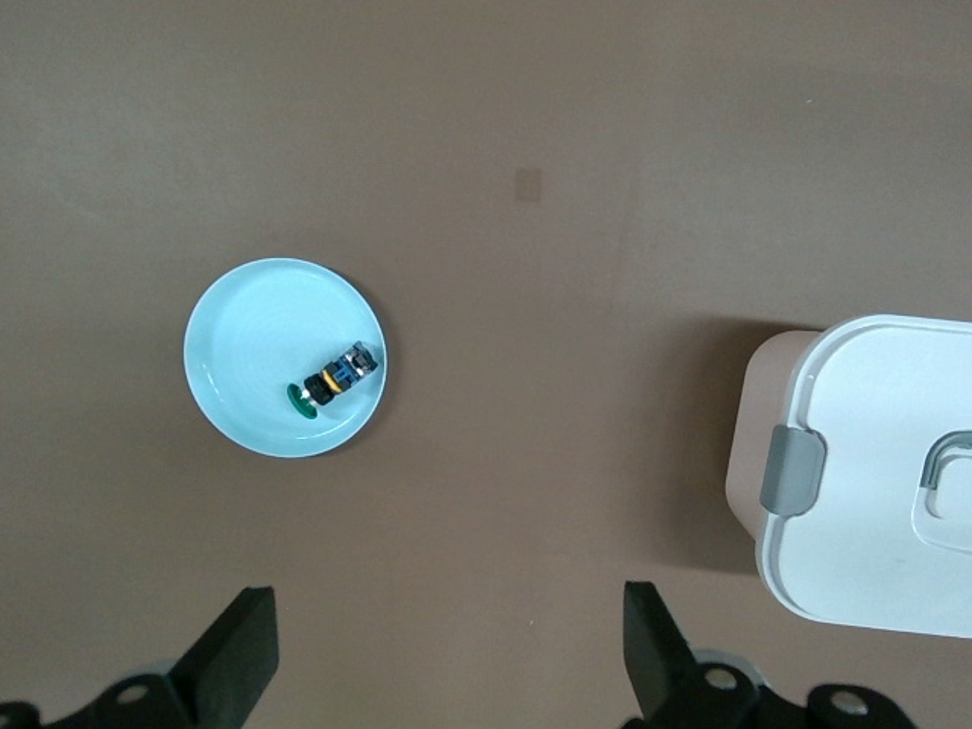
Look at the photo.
Along where the gripper points, the separation between its tips and the blue plate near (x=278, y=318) is 39.0 centimeters.
For the fingers to line up with the blue plate, the hand should shift 18.8 centimeters left.
